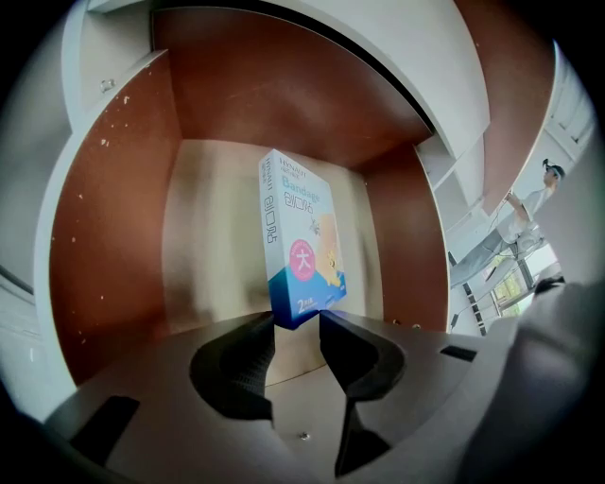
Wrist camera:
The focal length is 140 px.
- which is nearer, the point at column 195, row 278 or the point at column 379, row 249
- Of the point at column 195, row 278 and the point at column 379, row 249, the one in front from the camera's view is the point at column 195, row 278.
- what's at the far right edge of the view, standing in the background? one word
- person
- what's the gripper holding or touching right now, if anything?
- a box of bandages
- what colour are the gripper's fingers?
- black
